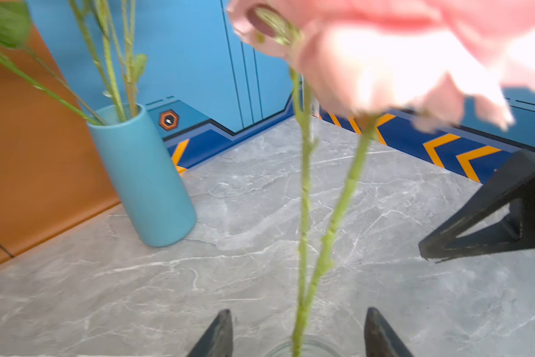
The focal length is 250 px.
> Fingertips: closer than 60 cm to the blue vase at (140, 167)? (Y/N)
Y
> From the wrist camera's point of view, how high or low is the leaf at (2, 18) relative to the gripper's aim, in cm?
10.7 cm up
> How distant is the green stem at (2, 60) from the gripper fingertips, in cm?
36.3 cm
